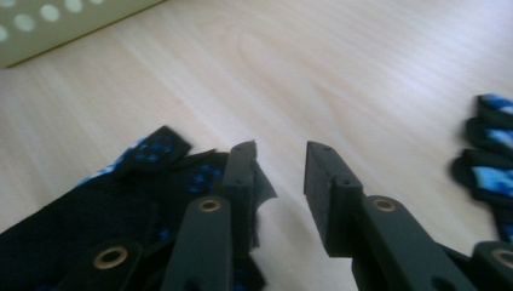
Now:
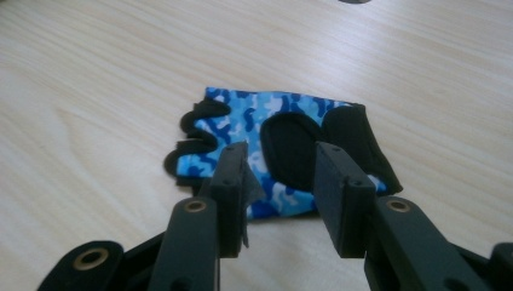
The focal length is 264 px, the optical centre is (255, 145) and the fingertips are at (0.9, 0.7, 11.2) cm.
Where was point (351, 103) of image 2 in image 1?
out of view
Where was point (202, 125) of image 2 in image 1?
[500, 137]
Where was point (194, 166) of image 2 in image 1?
[502, 182]
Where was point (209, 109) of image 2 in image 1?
[500, 120]
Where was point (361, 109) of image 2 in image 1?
out of view
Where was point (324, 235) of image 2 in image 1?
out of view
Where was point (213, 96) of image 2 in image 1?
[497, 106]
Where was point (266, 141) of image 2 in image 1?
out of view
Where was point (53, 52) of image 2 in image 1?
[296, 26]
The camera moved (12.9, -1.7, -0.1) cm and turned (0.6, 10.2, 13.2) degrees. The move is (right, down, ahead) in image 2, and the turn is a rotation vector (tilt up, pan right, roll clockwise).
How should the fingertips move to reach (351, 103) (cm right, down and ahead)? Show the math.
Match in image 1: out of view, so can't triangulate
Estimated depth ≈ 17.6 cm
Right of the camera = (x - centre x) × depth / focal length = (351 - 255) × 17.6 / 264 = 6.4 cm
Down from the camera = (y - centre y) × depth / focal length = (103 - 145) × 17.6 / 264 = -2.8 cm
From the fingertips = (right, down, depth) - fingertips = (6.4, -2.8, 17.6) - (0.9, 0.7, 11.2) = (5.5, -3.5, 6.4) cm
Would closing now pinch that exact spot? no
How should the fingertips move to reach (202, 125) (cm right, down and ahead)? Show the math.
Match in image 1: (500, 137)
Lens distortion: small
Without the rotation = (500, 137) rotated by (-0.6, -10.2, -13.2) degrees = (418, 97)
Disparity in x = 418 - 202 = 216 px
Pixels from centre = 418 - 255 = 163 px
Depth = (focal length × move right - pixels from centre × move ahead) / disparity = (264 × 12.9 - 163 × (-0.1)) / 216 = (3405.6 - (-16.3)) / 216 = 3421.9 / 216 = 15.8 cm
Right of the camera = (x - centre x) × depth / focal length = (202 - 255) × 15.8 / 264 = -3.2 cm
Down from the camera = (y - centre y) × depth / focal length = (125 - 145) × 15.8 / 264 = -1.2 cm
From the fingertips = (right, down, depth) - fingertips = (-3.2, -1.2, 15.8) - (0.9, 0.7, 11.2) = (-4.1, -1.9, 4.6) cm
Would closing now pinch that exact spot? no
